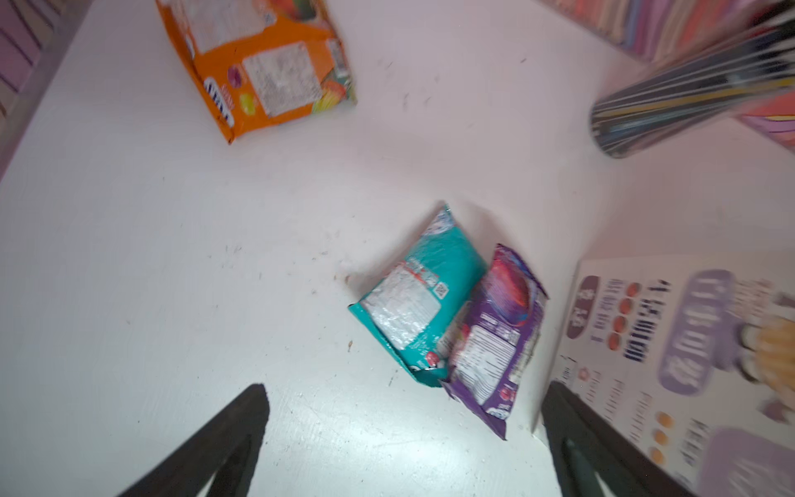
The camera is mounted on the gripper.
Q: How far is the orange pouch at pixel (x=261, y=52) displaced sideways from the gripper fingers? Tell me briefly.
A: Approximately 12.6 cm to the left.
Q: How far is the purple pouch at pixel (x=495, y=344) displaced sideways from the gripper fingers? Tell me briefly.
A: Approximately 8.9 cm to the right.
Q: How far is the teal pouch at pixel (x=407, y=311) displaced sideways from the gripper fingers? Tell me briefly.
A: Approximately 0.9 cm to the right.
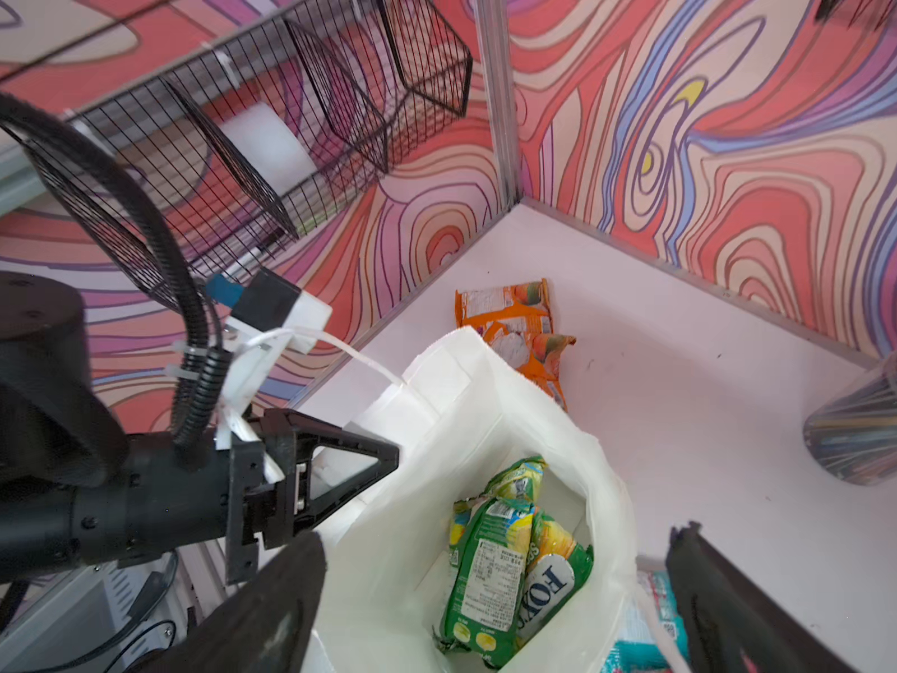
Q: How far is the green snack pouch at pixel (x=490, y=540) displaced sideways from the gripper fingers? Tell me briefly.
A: Approximately 0.4 cm to the right.
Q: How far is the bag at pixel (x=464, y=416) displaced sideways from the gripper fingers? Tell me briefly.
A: Approximately 1.7 cm to the left.
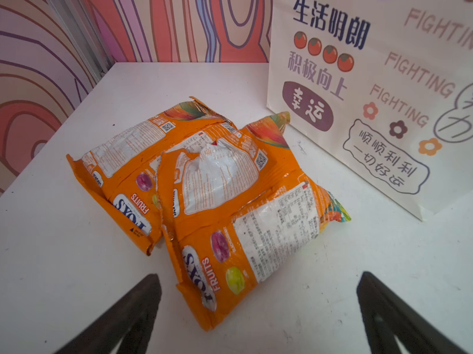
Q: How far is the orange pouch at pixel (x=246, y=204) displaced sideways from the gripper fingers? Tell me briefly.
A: Approximately 0.5 cm to the left.
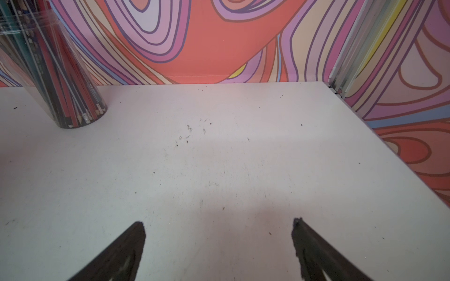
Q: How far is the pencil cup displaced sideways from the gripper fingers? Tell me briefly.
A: Approximately 23.3 cm to the left.
